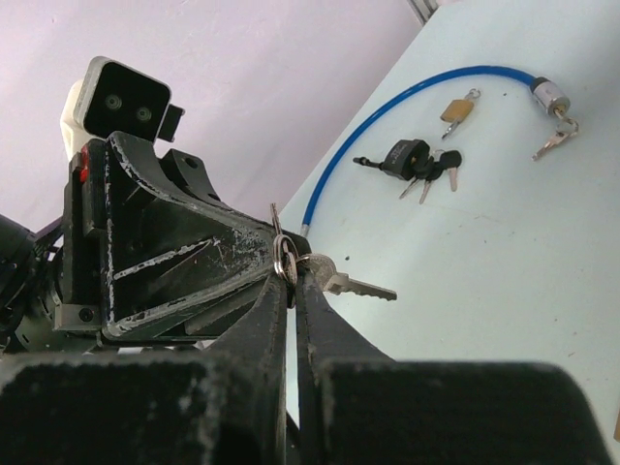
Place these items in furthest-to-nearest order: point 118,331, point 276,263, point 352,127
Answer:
point 352,127, point 118,331, point 276,263

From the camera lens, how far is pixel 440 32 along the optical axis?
744 millimetres

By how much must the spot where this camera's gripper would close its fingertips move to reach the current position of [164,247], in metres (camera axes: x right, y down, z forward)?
(-0.055, -0.011, 0.024)

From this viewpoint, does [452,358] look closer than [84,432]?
No

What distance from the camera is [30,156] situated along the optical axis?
0.607 m

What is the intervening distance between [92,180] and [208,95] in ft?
1.852

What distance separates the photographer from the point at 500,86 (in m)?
0.558

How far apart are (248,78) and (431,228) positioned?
0.432 m

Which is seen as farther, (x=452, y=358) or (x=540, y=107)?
(x=540, y=107)

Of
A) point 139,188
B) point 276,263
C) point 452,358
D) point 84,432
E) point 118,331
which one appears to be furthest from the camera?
point 452,358

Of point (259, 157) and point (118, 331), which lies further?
point (259, 157)

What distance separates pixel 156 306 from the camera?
0.556 feet

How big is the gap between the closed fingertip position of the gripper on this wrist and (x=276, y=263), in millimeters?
15

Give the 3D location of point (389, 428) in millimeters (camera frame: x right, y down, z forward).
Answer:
(6, 15, 31)

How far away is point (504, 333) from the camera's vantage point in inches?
14.72

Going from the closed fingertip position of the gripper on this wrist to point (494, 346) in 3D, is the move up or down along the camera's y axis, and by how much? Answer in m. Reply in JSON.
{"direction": "down", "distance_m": 0.083}

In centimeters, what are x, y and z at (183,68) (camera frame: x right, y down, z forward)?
(-20.8, -26.9, 67.4)

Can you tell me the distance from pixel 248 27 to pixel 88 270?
0.640m

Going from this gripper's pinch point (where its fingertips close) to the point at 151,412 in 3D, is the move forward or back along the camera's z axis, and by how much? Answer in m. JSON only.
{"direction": "back", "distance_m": 0.118}

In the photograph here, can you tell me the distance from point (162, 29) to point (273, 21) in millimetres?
192

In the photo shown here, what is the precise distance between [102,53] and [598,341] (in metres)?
0.702

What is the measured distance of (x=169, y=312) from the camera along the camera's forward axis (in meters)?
0.153

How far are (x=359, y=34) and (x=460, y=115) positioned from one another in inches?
13.71

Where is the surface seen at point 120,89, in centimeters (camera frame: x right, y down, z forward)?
(-10.5, -7.9, 22.6)

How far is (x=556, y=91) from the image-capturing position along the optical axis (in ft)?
1.511

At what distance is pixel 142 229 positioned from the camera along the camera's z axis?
182mm

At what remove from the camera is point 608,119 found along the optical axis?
1.393 feet
